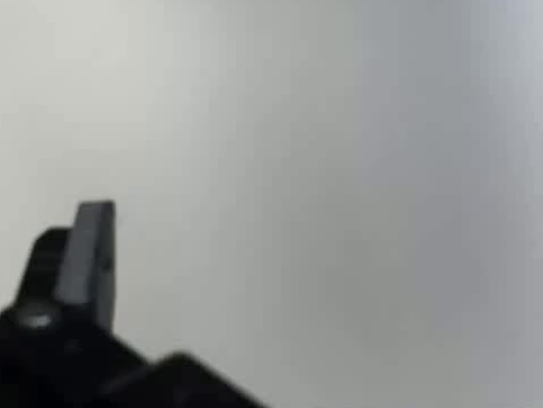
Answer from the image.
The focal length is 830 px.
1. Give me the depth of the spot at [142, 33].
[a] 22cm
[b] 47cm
[b]
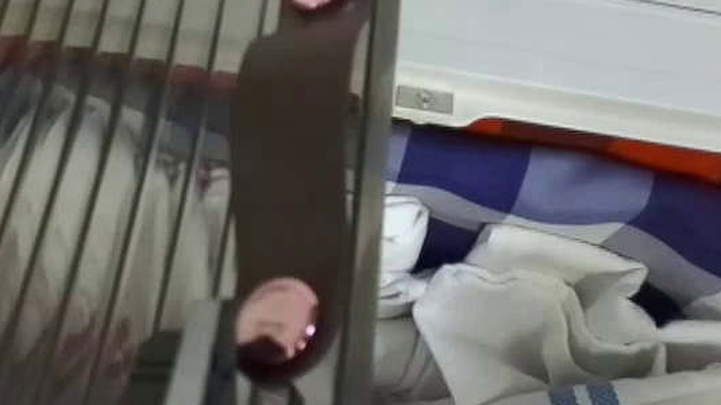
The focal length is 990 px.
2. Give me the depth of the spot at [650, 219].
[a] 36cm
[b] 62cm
[a]
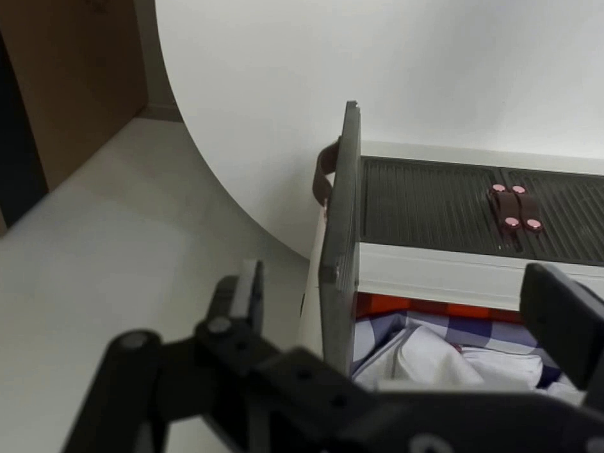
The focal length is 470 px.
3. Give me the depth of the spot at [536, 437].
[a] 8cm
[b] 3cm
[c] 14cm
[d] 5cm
[a]
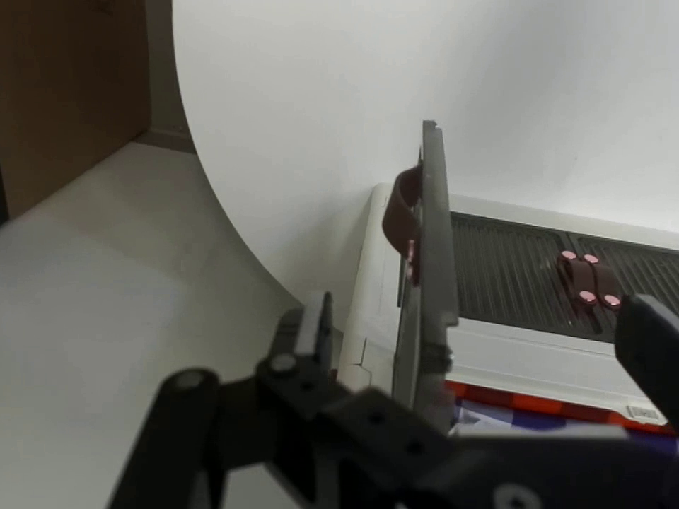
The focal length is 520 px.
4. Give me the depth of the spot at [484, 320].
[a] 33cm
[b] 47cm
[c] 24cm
[b]
